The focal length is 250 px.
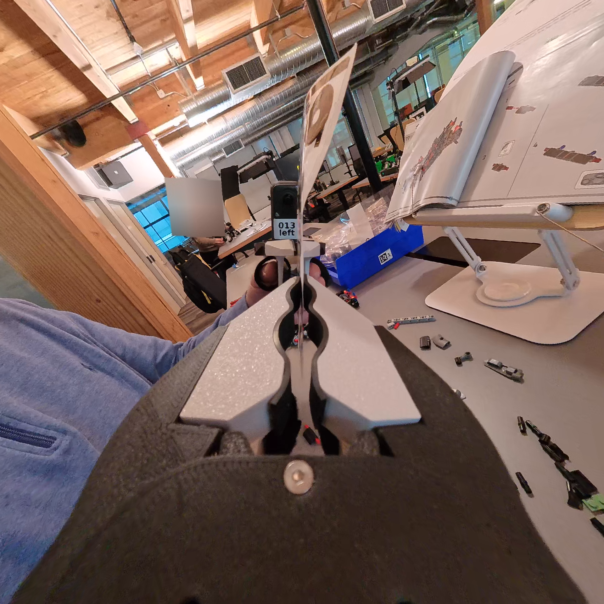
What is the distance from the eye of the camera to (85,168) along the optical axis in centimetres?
436.2

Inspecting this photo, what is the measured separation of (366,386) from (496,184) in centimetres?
38.2

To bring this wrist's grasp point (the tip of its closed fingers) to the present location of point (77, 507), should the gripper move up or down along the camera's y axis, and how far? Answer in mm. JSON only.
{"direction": "down", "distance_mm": 55}

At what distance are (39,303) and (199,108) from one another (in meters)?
3.688

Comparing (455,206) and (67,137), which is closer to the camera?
(455,206)

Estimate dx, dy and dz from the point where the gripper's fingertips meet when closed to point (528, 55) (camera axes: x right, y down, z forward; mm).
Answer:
(287, -297, 168)

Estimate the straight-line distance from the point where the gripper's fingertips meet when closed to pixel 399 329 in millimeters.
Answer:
386

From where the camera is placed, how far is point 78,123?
153.65 inches

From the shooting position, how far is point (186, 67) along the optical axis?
4016mm

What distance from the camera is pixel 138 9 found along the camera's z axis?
2.902 m

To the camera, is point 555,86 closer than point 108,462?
No

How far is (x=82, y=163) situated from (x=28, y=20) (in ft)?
7.034

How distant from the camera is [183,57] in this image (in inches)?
154.27

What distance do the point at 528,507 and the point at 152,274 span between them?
568.2 cm

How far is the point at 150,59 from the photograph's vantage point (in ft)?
12.177

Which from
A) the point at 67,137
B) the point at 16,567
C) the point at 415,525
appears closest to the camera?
the point at 415,525

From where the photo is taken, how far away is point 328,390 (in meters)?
0.071

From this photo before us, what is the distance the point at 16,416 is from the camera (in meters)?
0.254

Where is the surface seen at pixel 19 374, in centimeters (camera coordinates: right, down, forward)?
(-31.7, 8.2, 28.5)

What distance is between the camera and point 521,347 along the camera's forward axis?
342mm

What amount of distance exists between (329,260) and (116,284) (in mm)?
599

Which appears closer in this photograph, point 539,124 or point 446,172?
point 539,124

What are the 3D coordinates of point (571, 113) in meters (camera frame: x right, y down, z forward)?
(0.283, -0.198, 0.266)

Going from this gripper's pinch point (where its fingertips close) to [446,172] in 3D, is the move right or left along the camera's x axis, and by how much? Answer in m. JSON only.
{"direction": "right", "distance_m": 0.210}

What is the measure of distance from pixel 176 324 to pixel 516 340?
87.6 centimetres

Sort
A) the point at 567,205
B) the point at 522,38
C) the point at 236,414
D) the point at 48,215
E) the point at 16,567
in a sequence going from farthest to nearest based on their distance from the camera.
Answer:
the point at 48,215, the point at 522,38, the point at 567,205, the point at 16,567, the point at 236,414

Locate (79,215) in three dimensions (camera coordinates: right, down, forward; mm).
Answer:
(-590, -228, 671)
